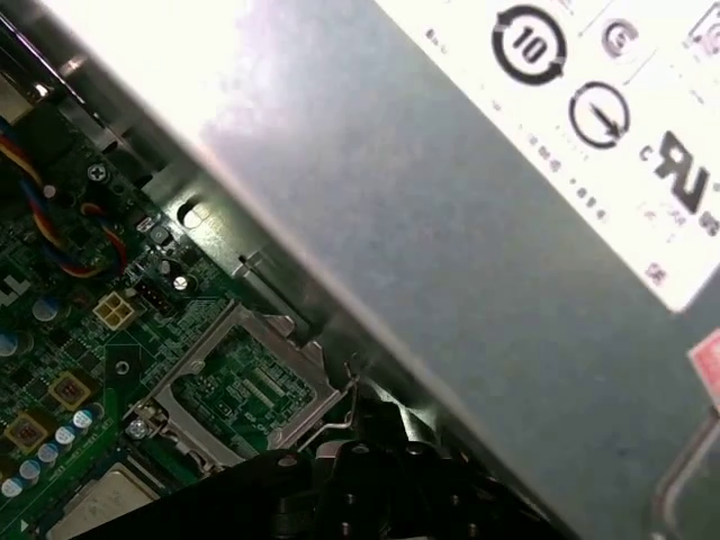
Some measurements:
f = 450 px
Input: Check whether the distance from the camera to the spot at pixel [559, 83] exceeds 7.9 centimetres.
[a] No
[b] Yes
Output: a
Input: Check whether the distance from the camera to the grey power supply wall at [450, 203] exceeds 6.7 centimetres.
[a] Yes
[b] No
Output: b
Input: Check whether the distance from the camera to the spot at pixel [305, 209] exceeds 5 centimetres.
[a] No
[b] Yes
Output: a
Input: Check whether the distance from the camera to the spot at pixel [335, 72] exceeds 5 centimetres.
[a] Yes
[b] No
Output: b
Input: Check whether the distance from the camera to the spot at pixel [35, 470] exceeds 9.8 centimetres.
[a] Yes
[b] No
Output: a
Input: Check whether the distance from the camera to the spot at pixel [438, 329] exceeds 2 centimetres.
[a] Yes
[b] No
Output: a
